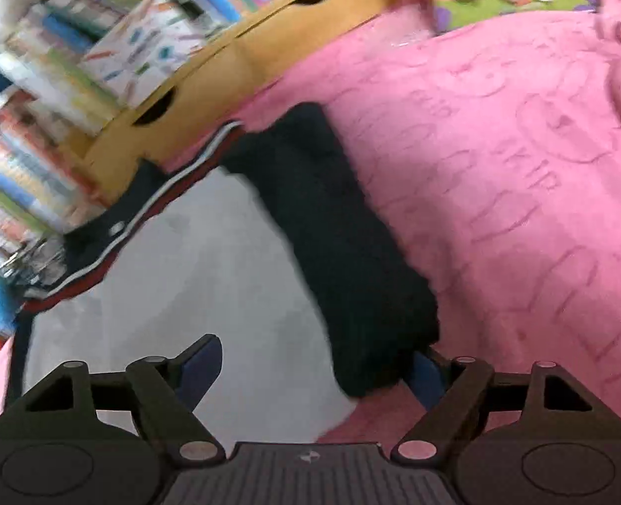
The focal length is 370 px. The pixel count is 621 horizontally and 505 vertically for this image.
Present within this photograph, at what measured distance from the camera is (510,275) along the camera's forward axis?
0.16 m

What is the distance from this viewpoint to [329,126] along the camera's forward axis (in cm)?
27.2

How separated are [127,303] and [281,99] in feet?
0.80

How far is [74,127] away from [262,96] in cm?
25.9

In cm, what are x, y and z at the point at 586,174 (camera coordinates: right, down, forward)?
(14.7, -4.2, 15.8)

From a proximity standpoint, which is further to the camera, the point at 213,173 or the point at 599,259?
the point at 213,173

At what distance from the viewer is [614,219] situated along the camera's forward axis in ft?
0.46

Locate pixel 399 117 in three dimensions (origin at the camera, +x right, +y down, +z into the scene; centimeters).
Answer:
(6.4, -9.7, 25.5)

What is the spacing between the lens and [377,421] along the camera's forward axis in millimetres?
153

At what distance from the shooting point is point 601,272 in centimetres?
13.2

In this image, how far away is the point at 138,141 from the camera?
39.6cm

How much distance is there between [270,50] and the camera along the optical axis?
0.37m

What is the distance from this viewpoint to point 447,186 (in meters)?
0.20

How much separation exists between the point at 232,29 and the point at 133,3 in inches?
5.51

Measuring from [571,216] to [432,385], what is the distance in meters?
0.12

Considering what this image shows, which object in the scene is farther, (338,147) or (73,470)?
(338,147)
